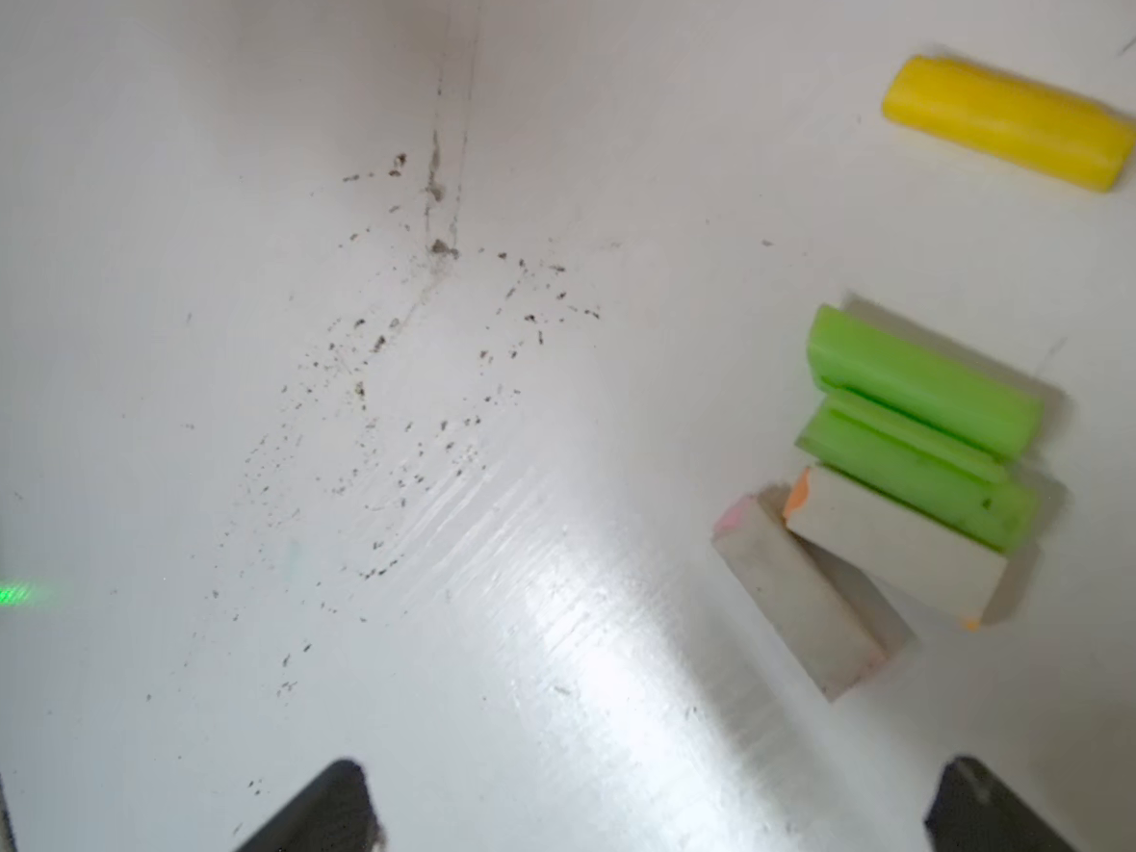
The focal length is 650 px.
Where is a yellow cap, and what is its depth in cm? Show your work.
Pixel: (1010, 123)
Edge pixels: (895, 77), (1130, 158)
Span in pixels = sqrt((1130 - 895)**2 + (158 - 77)**2) = 249 px
Actual span ~ 4.2 cm
Depth = focal length * actual span / span in pixels = 650 * 4.2 / 249 = 11.0 cm
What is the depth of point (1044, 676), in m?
0.113
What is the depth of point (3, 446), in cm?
26.8
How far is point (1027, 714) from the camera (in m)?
0.113
